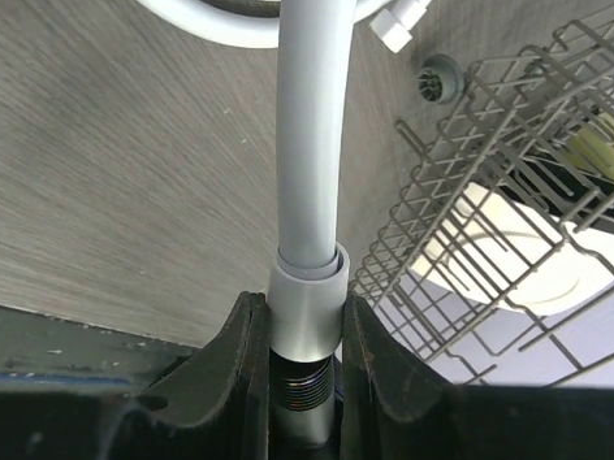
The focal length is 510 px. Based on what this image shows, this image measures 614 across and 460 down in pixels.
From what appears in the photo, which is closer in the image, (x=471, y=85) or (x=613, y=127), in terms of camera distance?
(x=471, y=85)

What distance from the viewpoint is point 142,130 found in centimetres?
26.3

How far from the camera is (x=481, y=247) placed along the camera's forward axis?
595 millimetres

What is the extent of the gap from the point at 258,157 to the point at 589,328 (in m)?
0.715

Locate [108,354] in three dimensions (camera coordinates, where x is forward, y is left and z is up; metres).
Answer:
(0.432, 0.168, -0.105)

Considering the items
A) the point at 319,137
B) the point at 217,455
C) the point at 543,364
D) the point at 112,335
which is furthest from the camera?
the point at 543,364

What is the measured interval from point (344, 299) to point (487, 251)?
509mm

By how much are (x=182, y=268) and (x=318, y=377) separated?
10.84 inches

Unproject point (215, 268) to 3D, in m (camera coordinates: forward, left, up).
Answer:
(0.435, 0.078, -0.033)

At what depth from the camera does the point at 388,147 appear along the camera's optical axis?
1.525 ft

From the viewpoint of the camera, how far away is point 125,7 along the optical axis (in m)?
0.206

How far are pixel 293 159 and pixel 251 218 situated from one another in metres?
0.302

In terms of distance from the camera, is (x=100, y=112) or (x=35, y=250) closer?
(x=100, y=112)

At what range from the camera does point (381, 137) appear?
0.439 metres

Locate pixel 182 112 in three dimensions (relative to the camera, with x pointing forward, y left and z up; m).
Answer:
(0.271, 0.065, 0.062)

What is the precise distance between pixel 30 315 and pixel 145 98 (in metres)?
0.170

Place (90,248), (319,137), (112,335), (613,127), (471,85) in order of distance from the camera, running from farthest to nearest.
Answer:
(613,127) → (112,335) → (471,85) → (90,248) → (319,137)

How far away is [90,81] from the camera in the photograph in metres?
0.222

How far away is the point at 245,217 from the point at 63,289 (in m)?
0.138

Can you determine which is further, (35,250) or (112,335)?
(112,335)

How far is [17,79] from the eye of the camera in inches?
7.94

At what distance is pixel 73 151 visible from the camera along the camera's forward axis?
246 mm

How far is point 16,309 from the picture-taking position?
0.311 meters
